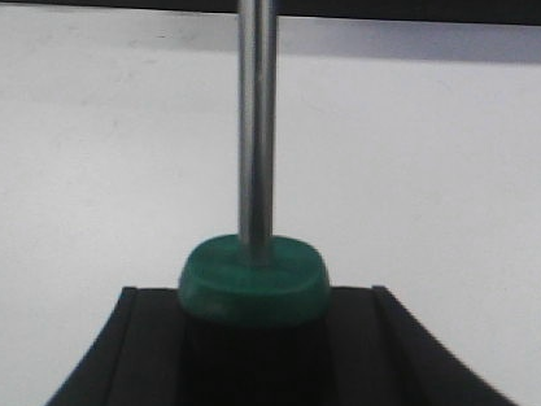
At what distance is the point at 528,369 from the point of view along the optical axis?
1.557ft

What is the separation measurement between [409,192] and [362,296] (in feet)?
1.58

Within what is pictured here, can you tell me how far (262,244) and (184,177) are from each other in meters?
0.52

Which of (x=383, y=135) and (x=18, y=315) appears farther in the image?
(x=383, y=135)

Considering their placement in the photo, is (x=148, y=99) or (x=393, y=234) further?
(x=148, y=99)

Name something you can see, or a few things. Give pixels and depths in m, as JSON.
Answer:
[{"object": "green-collared handle", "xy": [253, 279], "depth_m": 0.093}]

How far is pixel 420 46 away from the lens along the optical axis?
0.68 meters

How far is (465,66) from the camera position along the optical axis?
652mm

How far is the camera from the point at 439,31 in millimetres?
684

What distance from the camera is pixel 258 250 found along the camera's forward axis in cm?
9.6

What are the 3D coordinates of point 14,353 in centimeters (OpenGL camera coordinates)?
(-20.5, -12.0, -52.6)

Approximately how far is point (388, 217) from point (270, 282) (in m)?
0.48

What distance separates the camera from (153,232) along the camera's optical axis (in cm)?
58.0

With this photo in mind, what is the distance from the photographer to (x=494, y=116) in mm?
611

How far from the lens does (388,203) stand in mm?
570

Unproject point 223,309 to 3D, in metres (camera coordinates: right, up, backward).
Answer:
(-0.007, -0.015, -0.092)

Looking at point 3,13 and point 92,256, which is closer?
point 92,256

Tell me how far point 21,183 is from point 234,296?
59.0 centimetres
